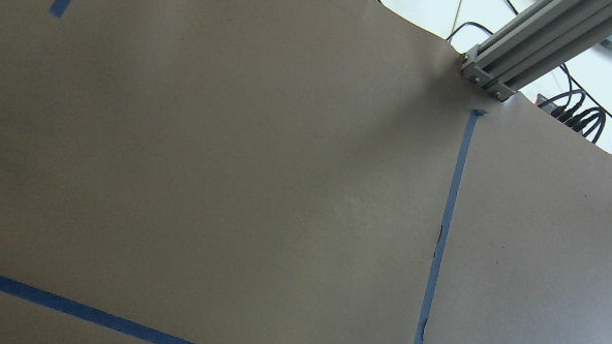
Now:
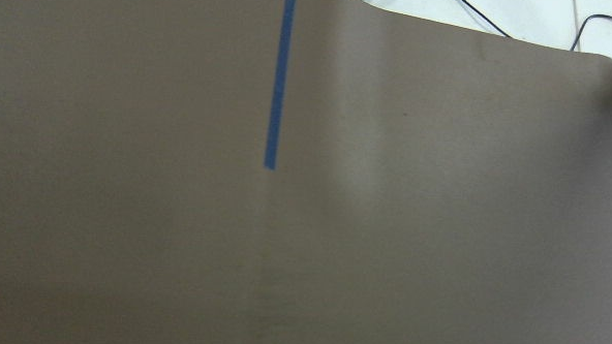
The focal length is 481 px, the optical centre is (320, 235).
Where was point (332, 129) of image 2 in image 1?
[142, 2]
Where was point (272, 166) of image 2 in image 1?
[58, 14]
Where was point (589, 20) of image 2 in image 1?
[466, 25]
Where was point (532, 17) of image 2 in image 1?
[416, 3]
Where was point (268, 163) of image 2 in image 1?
[55, 9]
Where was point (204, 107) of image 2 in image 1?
out of view
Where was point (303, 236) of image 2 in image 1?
[67, 92]
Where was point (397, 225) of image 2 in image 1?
[178, 118]
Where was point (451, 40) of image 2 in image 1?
out of view
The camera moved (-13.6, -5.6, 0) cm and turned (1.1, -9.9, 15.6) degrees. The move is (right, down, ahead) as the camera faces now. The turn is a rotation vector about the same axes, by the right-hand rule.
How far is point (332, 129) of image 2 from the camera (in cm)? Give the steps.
Same point in image 1: (142, 2)
Lens distortion: small
With the camera's turn undone = (142, 2) rotated by (-1.1, 9.9, -15.6) degrees = (181, 68)
Shift in x = 181 − 332 = -151 px
Pixels from centre = 181 − 320 = -139 px
Depth = (focal length × move right − pixels from centre × move ahead) ÷ shift = (481 × (-13.6) − (-139) × 0) ÷ (-151) = (-6541.6 − 0) ÷ (-151) = -6541.6 ÷ (-151) = 43.3 cm
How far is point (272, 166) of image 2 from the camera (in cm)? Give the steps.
Same point in image 1: (58, 14)
Lens distortion: small
With the camera's turn undone = (58, 14) rotated by (-1.1, 9.9, -15.6) degrees = (115, 103)
Shift in x = 115 − 272 = -157 px
Pixels from centre = 115 − 320 = -205 px
Depth = (focal length × move right − pixels from centre × move ahead) ÷ shift = (481 × (-13.6) − (-205) × 0) ÷ (-157) = (-6541.6 − 0) ÷ (-157) = -6541.6 ÷ (-157) = 41.7 cm
